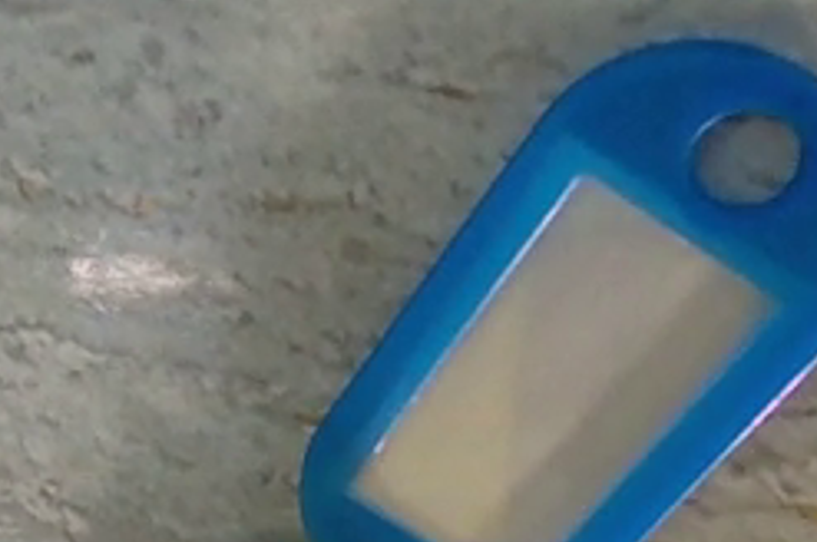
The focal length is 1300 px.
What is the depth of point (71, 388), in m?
0.10
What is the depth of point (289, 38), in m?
0.08
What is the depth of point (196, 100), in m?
0.08
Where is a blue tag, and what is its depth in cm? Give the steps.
Location: (613, 318)
Endpoints: (458, 234), (729, 451)
Size in pixels = √((729 - 458)² + (451 - 234)²) = 347 px
Real size ≈ 2.2 cm
Depth = focal length × real size / size in pixels = 1300 × 2.2 / 347 = 8.2 cm
